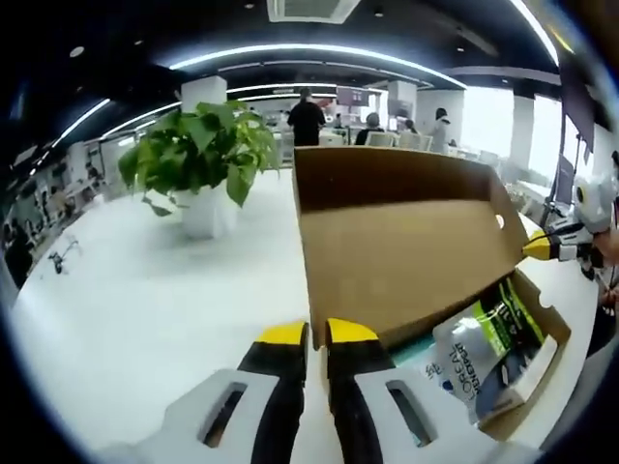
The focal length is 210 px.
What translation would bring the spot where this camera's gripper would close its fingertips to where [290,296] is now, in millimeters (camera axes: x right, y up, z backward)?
(-37, -48, -167)

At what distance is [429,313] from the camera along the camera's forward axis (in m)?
0.154

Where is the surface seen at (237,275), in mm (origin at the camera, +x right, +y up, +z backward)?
(-137, -78, -326)

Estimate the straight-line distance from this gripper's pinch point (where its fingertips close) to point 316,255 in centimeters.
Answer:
4.8

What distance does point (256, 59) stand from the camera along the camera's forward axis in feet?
11.030

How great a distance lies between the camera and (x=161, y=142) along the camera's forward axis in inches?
10.00

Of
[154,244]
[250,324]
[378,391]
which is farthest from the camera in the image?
[154,244]

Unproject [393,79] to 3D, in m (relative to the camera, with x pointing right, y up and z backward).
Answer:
(2.313, 4.596, -4.672)

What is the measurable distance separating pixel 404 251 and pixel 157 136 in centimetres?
41.9

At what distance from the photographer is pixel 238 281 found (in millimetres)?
315

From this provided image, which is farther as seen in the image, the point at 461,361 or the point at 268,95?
the point at 268,95

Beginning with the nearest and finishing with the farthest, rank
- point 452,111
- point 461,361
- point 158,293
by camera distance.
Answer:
point 461,361 → point 158,293 → point 452,111

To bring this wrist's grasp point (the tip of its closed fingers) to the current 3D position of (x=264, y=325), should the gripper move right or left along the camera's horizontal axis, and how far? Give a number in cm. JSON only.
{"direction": "left", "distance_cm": 6.8}

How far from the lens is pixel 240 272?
334 millimetres

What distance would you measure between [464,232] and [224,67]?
5.645 meters

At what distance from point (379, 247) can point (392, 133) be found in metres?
2.786

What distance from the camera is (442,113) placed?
2592mm

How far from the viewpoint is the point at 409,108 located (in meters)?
3.123

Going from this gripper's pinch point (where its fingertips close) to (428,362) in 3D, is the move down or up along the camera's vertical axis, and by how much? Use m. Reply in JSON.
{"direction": "down", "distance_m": 0.079}

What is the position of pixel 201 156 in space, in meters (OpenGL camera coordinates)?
(-0.201, 0.129, -0.297)

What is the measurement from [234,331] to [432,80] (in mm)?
6773

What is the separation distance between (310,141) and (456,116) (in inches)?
179.42

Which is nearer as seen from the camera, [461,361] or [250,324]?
[461,361]

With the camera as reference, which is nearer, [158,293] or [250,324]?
[250,324]

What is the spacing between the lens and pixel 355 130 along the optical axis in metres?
2.896

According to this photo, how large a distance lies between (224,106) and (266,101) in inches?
255.16

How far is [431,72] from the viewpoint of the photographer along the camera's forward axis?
3.236m
